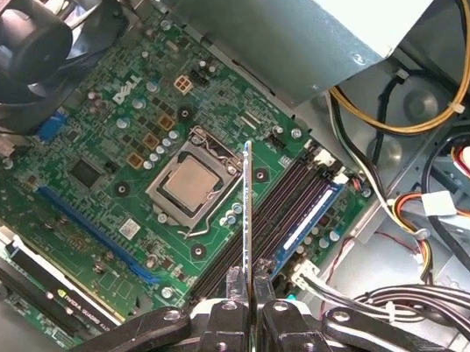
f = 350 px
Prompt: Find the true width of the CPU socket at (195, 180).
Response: Just about 47mm.

